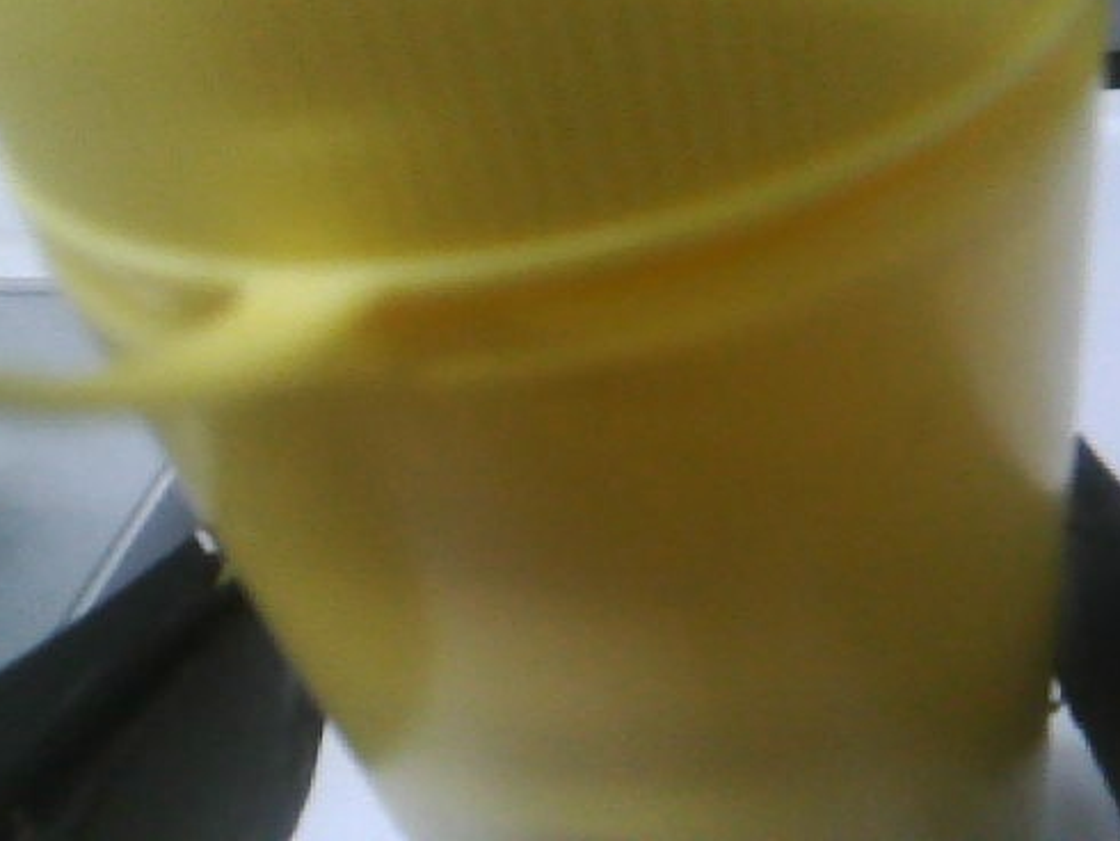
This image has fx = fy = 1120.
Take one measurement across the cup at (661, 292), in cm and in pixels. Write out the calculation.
Real size ≈ 21.5 cm
Opposite edges: (72, 292), (1077, 292)
Size in the image = 1077 - 72 = 1005 px
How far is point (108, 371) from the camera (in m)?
0.22
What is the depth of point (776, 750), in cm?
9.6
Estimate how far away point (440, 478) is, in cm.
9.2
